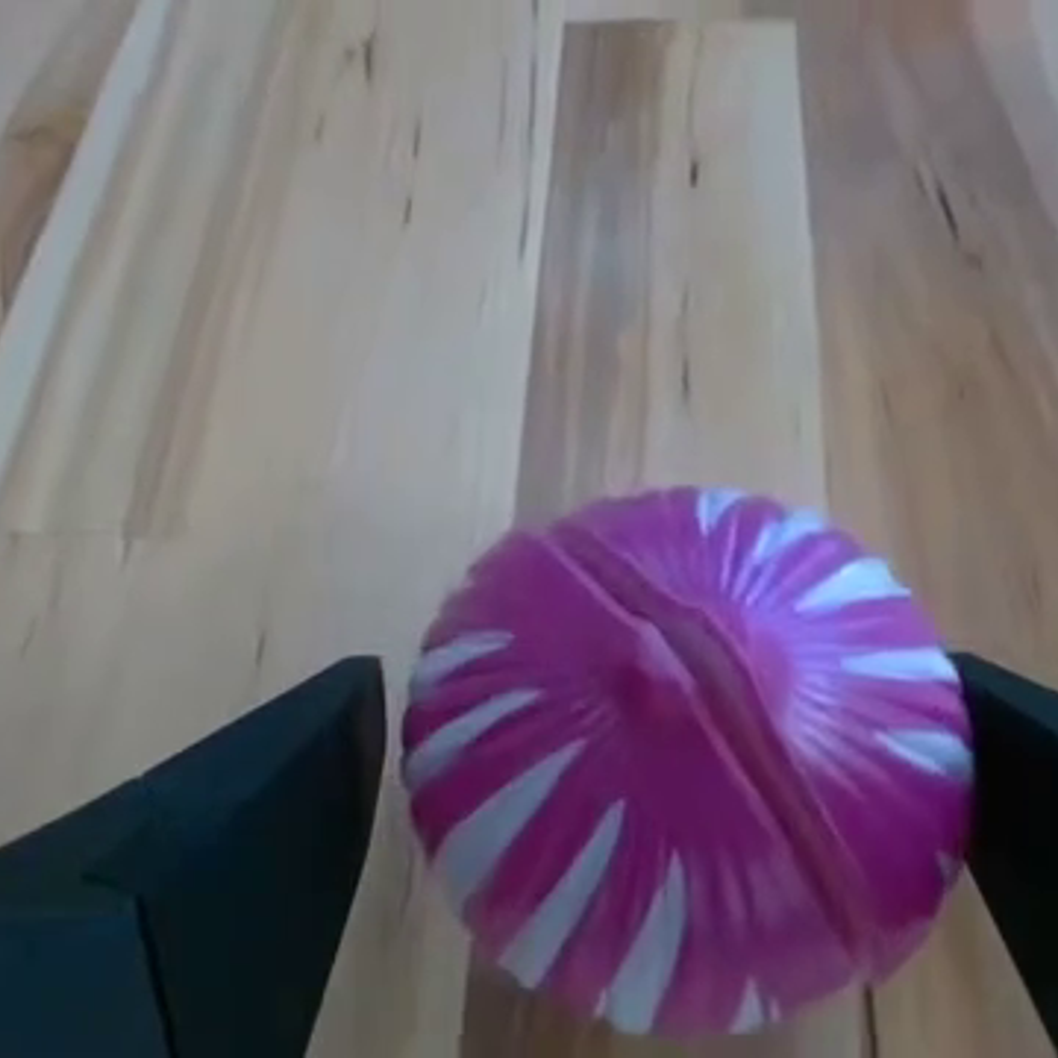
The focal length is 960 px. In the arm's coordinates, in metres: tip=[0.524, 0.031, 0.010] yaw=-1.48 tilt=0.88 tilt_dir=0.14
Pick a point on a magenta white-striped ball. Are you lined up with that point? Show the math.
Magenta white-striped ball: at (686, 724)
Where the gripper would land if lowered straight down: (674, 700)
Gap right in the picture ~ 0.000 m
Gap up in the picture ~ -0.012 m
Picture right, in the arm's axes = (cos(yaw), sin(yaw)) = (cos(-1.48), sin(-1.48)) = (0.091, -0.996)
Picture up, in the arm's axes = (-sin(yaw), cos(yaw)) = (0.996, 0.091)
Move = gap right * picture right + gap up * picture up = 0.000 * (0.091, -0.996) + (-0.012) * (0.996, 0.091) = (-0.012, -0.001) m
Target = tip + move = (0.524, 0.031) + (-0.012, -0.001) = (0.512, 0.030) m
Length of the move = sqrt((-0.012)**2 + (-0.001)**2) = 0.012 m
Lined up (within 0.02 m)? 0.012 < 0.02, so yes
